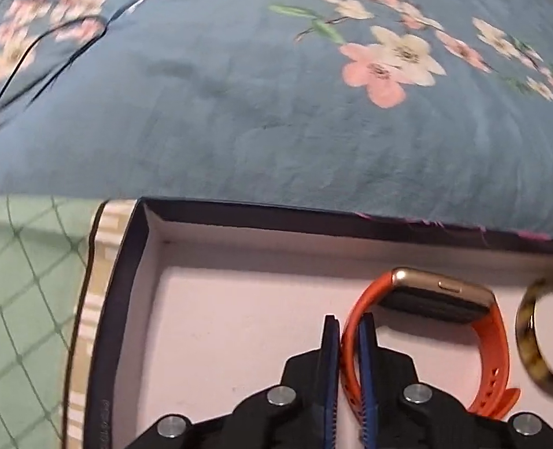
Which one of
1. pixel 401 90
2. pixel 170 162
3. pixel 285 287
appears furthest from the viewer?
pixel 401 90

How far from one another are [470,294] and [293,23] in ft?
1.028

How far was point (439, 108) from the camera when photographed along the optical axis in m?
0.301

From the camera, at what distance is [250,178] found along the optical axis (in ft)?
0.905

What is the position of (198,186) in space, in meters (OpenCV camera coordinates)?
(-0.060, -0.029, 0.269)

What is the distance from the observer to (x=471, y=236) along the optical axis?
0.400 ft

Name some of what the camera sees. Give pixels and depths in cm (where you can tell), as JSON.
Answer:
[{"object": "green checked cloth", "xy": [19, 324]}, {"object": "orange-strapped watch", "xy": [493, 341], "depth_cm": 11.4}, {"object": "dark-rimmed box", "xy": [135, 266], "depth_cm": 11.9}]

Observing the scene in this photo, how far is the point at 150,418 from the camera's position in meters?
0.110

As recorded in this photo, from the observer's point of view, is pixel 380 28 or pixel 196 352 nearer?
pixel 196 352

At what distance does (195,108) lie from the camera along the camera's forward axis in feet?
0.914

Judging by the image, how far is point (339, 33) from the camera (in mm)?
324

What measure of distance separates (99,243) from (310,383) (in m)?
0.109

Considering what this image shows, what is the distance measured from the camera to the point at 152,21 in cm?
32.7

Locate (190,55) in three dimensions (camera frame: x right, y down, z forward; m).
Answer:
(-0.085, -0.153, 0.295)

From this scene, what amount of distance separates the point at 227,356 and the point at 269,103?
21.9 cm

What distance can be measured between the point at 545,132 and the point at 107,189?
1.487ft

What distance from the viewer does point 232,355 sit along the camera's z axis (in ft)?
0.405

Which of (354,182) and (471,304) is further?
(354,182)
